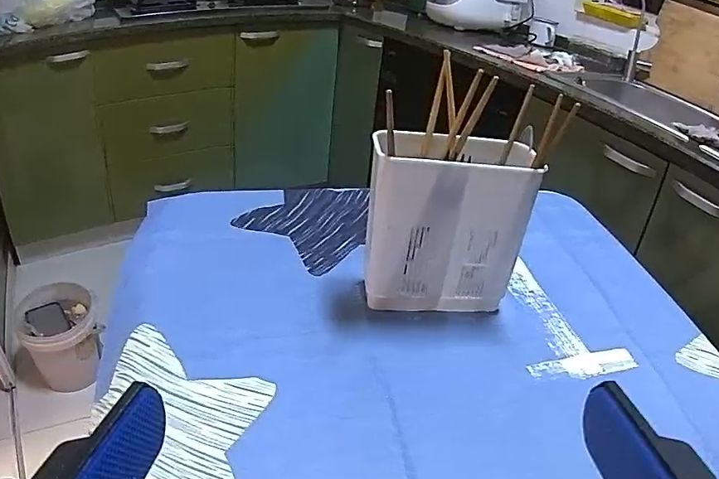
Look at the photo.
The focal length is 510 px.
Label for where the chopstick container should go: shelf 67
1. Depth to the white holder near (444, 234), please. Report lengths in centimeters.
Around 43.6 cm.
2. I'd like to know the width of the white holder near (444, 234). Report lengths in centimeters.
Around 13.9 cm.
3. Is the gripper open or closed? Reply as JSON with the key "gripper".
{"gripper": "open"}
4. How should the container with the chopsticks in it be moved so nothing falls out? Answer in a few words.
Keep it upright and steady
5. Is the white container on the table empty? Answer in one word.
No
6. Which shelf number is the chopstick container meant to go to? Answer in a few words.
Shelf 67
